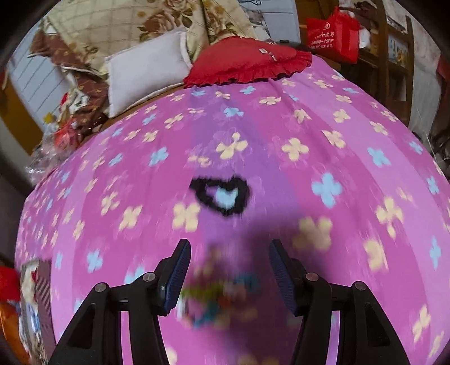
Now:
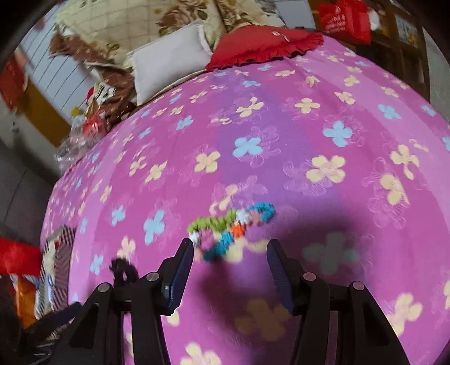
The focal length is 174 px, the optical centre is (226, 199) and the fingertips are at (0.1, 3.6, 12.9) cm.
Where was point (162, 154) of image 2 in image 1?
[135, 194]
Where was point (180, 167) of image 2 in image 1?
[157, 217]
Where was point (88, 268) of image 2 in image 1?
[71, 310]
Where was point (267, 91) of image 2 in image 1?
[251, 124]
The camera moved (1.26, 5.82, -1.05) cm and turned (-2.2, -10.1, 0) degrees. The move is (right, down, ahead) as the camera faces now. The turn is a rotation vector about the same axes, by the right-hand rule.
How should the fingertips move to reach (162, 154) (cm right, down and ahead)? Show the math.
Match in image 1: (135, 194)
Lens distortion: too large to triangulate
Estimated depth: about 26.7 cm
Right of the camera: about -10.7 cm
Down from the camera: about -7.5 cm
From the fingertips = (right, down, depth) - fingertips = (-10.7, -7.5, 26.7) - (0.1, 3.6, 12.9) = (-10.8, -11.1, 13.8) cm
If I closed now, would that point be between the fingertips? no
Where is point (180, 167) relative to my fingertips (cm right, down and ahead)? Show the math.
Match in image 1: (157, 217)
Lens distortion: small
Without the rotation = (157, 217) rotated by (2.2, 10.1, 0) degrees = (191, 210)
Parallax in y = 210 - 167 = 43 px
Pixels from centre = 210 - 199 = 11 px
Depth = (focal length * move down - pixels from centre * move ahead) / parallax = (174 * 5.82 - 11 * (-1.05)) / 43 = (1012.68 - (-11.55)) / 43 = 1024.23 / 43 = 23.8 cm
Right of the camera: about -6.5 cm
Down from the camera: about -4.5 cm
From the fingertips = (right, down, depth) - fingertips = (-6.5, -4.5, 23.8) - (0.1, 3.6, 12.9) = (-6.6, -8.1, 10.9) cm
If I closed now, would that point be between the fingertips? no
